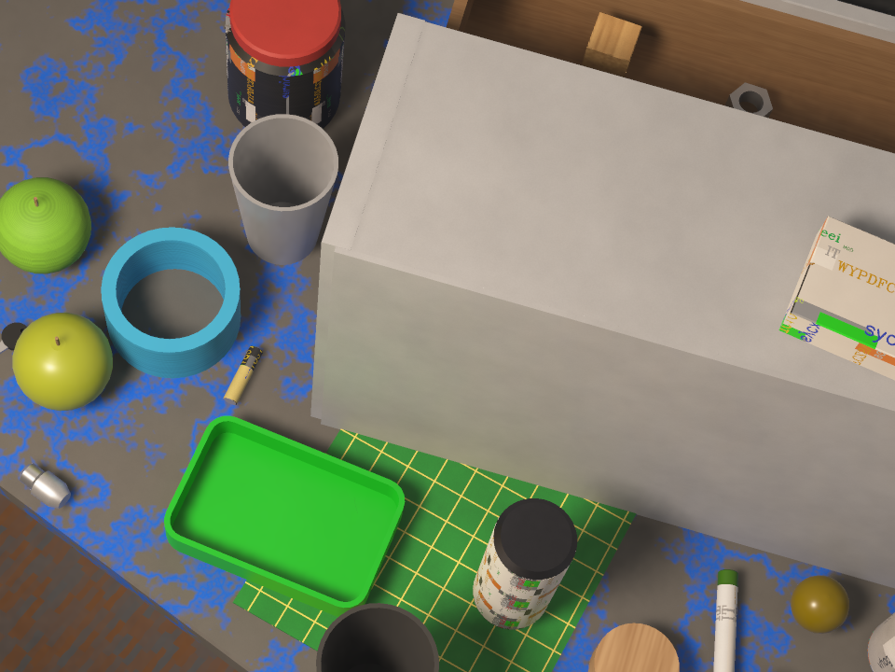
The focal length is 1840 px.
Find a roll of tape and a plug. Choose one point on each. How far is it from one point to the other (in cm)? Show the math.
Roll of tape: at (158, 258), depth ~ 132.5 cm
Plug: at (45, 486), depth ~ 125.4 cm
Gap in the image plane ~ 17.2 cm
Depth gap = 132.5 - 125.4 = 7.1 cm
Total distance = sqrt(gap in the image plane**2 + depth gap**2) = sqrt(17.2**2 + 7.1**2) = 18.6 cm
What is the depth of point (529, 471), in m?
1.285
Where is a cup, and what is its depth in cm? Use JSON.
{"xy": [282, 178], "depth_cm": 134.5}
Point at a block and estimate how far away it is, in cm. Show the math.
Position in the image: (612, 45)
Edges: (590, 38), (632, 52)
Apparent span = sqrt((632 - 590)**2 + (52 - 38)**2) = 44 px
Physical span ~ 2.8 cm
Distance from the camera = focal length * physical span / apparent span = 1840 * 2.8 / 44 = 117.1 cm
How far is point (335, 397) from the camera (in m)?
1.255
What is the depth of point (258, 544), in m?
1.266
